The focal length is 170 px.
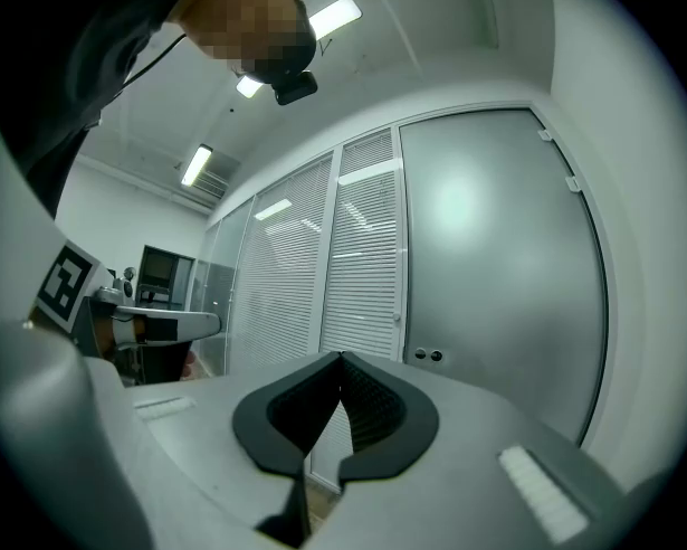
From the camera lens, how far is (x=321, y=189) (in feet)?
3.578

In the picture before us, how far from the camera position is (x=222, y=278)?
182.4 centimetres

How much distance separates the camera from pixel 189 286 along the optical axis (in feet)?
10.660

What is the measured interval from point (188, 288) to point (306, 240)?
13.883ft

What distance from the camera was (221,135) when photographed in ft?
7.280

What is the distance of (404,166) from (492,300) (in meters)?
0.760

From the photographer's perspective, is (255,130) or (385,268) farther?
(255,130)

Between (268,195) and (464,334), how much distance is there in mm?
1900

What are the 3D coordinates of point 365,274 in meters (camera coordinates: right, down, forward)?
(0.103, -0.003, 0.773)

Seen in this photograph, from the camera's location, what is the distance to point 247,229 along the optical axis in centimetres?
165.5

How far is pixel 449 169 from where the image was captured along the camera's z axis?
647 millimetres

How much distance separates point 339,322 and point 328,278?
0.232 m

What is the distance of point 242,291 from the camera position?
4.686 ft

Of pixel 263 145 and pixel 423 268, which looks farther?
pixel 263 145

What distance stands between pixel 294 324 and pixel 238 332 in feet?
2.617

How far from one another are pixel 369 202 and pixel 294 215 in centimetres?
62.2

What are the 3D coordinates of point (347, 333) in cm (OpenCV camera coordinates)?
(2.1, 27.4, 76.5)

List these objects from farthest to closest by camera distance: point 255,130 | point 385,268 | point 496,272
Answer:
point 255,130 → point 385,268 → point 496,272

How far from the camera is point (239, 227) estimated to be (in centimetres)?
184.1

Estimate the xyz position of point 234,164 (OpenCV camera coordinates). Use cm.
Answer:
(-237.8, -238.3, 291.6)

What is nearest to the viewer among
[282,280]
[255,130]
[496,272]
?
[496,272]

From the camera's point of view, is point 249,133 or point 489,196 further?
point 249,133

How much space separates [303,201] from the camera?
1.173 m
